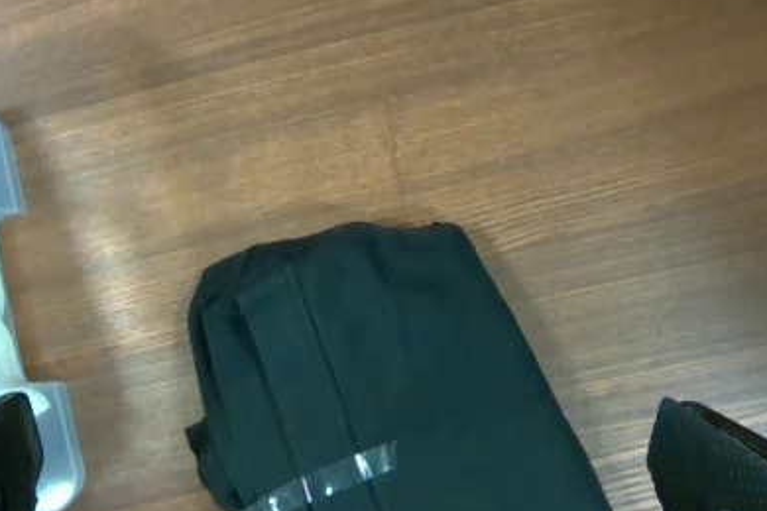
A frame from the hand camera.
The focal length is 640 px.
Estimate how much forward motion is left before the fingertips draw level with the dark garment seen at (362,352). Tell me briefly.
Around 0.182m to go.
Is the arm lined up on the dark garment seen at (362,352), give or take 0.05m? (yes/no)
No
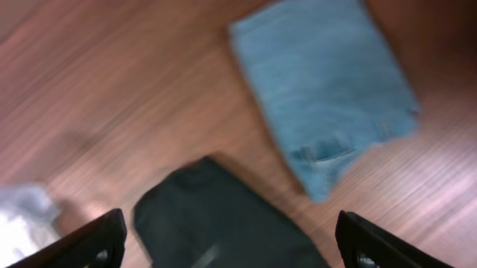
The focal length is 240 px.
Estimate how much forward motion is left before the fingertips draw level with the blue denim garment seen at (335,97). Tell me briefly.
Around 0.238m to go.
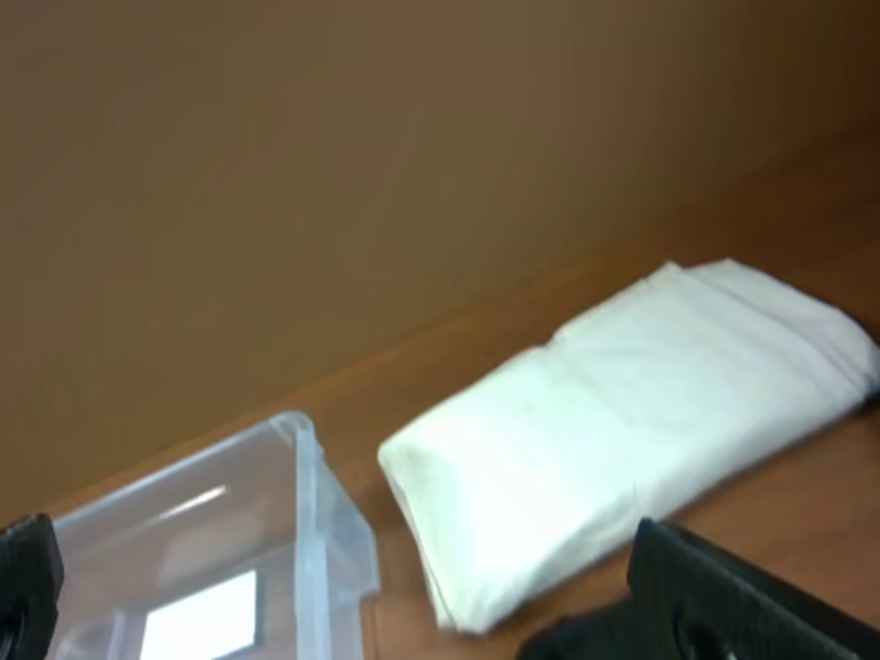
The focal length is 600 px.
Estimate how much forward motion is left before the fingertips draw level with the white cloth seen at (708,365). Tell me briefly.
Around 0.302m to go.
